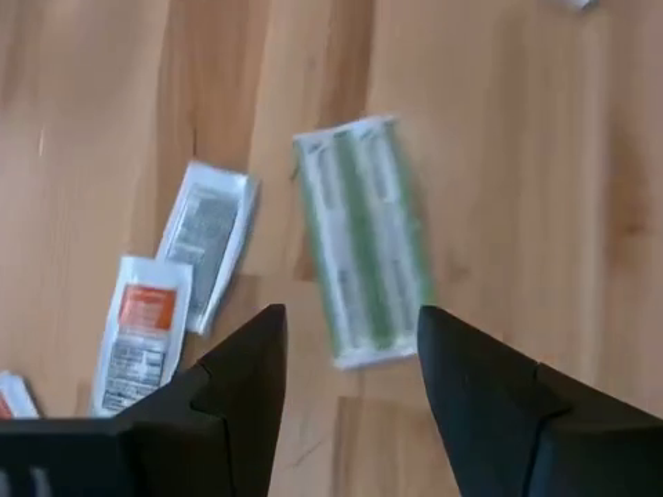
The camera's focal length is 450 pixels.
Query: Is the thin white packet at pixel 0,401's pixel column index in the image lower than the green strip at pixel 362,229's?
Result: yes
Query: Seen through the back of a slide of this image, which side holds the barcode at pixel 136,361, left or right?
Result: right
Query: From the camera's view, does putting your hand on the right side of the thin white packet at pixel 0,401 and pushing move the thin white packet at pixel 0,401 toward the barcode?
Result: no
